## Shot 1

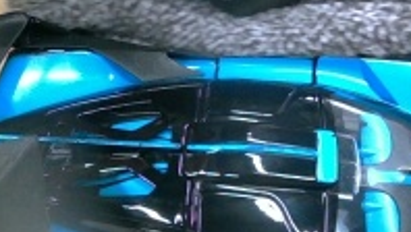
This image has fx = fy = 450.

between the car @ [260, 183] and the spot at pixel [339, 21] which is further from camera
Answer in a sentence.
As for the car @ [260, 183] and the spot at pixel [339, 21], the farther away is the spot at pixel [339, 21].

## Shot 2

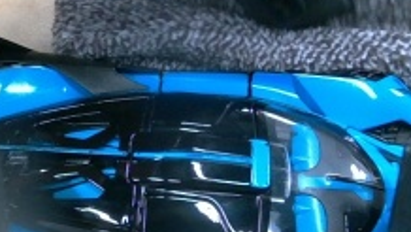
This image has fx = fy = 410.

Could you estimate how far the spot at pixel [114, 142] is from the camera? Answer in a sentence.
Looking through the camera, the spot at pixel [114, 142] is about 95 mm away.

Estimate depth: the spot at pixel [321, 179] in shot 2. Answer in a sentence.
The distance from the camera to the spot at pixel [321, 179] in shot 2 is 102 mm.

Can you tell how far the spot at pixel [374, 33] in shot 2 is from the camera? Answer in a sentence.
The range from the camera to the spot at pixel [374, 33] in shot 2 is 121 mm.

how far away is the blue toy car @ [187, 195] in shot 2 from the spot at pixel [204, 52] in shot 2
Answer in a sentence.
The distance from the spot at pixel [204, 52] in shot 2 to the blue toy car @ [187, 195] in shot 2 is 46 mm.

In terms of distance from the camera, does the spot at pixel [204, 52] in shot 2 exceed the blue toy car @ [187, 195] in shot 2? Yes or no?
yes

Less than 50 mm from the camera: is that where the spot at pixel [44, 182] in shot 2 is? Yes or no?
no

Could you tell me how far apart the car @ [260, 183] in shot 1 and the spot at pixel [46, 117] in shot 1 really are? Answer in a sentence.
A straight line from the car @ [260, 183] in shot 1 to the spot at pixel [46, 117] in shot 1 would be 53 mm long.

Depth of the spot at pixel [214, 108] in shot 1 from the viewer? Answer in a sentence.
The distance between the lens and the spot at pixel [214, 108] in shot 1 is 99 mm.

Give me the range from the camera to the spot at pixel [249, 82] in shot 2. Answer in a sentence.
The range from the camera to the spot at pixel [249, 82] in shot 2 is 116 mm.

